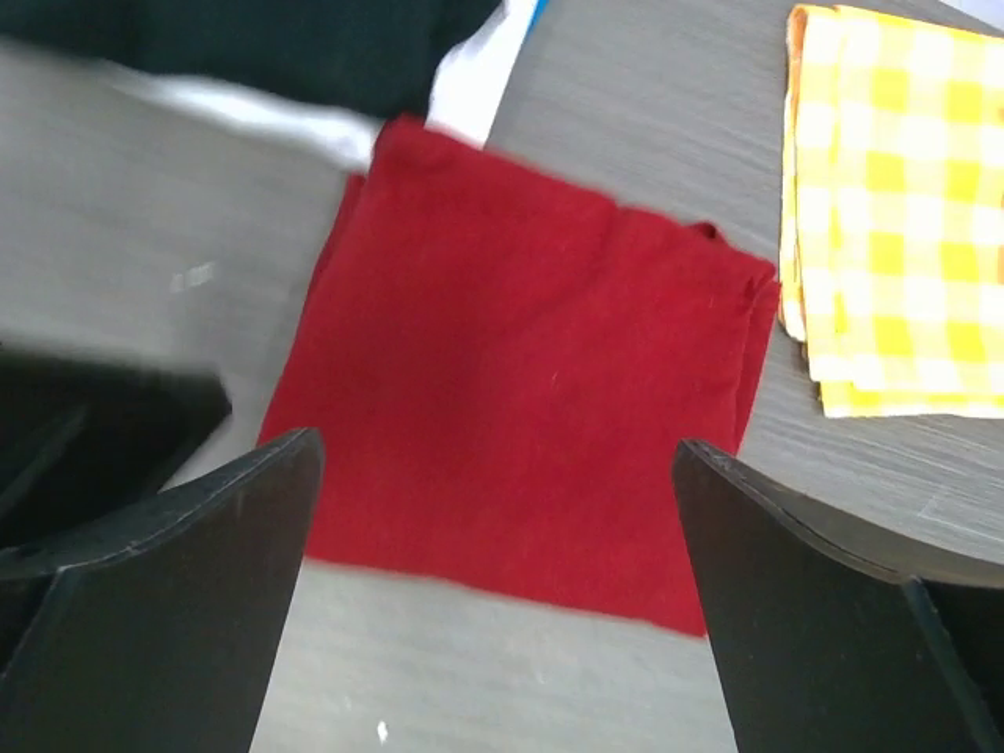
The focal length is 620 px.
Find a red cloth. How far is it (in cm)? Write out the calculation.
Location: (513, 344)
Opposite edges: (470, 586), (561, 182)
Size in pixels = √((561 - 470)² + (586 - 182)²) = 414 px
True size ≈ 19.1 cm
Distance = focal length · true size / size in pixels = 620 · 19.1 / 414 = 28.6 cm
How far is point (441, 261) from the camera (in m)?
0.28
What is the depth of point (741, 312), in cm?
32.3
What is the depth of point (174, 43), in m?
0.26
